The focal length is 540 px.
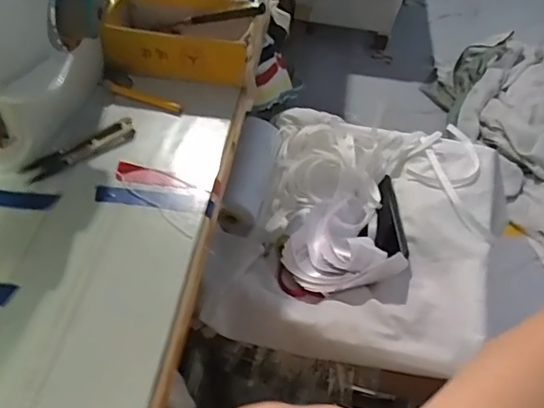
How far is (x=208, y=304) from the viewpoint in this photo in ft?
2.066

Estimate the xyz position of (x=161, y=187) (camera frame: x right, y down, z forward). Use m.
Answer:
(-0.092, -0.014, 0.450)

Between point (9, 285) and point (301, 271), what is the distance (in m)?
0.376

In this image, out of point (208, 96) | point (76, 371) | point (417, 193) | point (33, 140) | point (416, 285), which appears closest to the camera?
point (76, 371)

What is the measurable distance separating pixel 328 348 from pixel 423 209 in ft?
0.778

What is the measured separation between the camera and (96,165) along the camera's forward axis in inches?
18.22

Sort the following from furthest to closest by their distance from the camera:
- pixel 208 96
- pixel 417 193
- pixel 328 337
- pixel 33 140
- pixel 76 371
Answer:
pixel 417 193 > pixel 328 337 > pixel 208 96 > pixel 33 140 > pixel 76 371

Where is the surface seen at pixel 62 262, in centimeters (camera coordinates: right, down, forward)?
(-14.9, 4.1, 39.1)

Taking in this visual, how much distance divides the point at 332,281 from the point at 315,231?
9.0cm

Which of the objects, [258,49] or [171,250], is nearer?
[171,250]

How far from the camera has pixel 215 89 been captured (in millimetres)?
538

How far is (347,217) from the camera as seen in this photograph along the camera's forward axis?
2.412ft

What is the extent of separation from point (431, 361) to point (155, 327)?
34.1cm

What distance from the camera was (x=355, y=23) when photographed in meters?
1.967

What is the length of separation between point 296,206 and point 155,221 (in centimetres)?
38.4

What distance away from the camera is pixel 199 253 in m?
0.420

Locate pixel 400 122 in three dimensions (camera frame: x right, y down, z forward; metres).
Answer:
(0.454, -0.291, 1.904)

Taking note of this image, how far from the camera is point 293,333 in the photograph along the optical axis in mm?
617

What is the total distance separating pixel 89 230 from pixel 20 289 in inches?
2.41

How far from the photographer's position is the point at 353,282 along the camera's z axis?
664 millimetres

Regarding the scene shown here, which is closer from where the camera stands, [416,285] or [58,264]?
[58,264]

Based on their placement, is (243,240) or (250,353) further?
(243,240)

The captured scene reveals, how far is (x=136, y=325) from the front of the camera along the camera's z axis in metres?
0.378
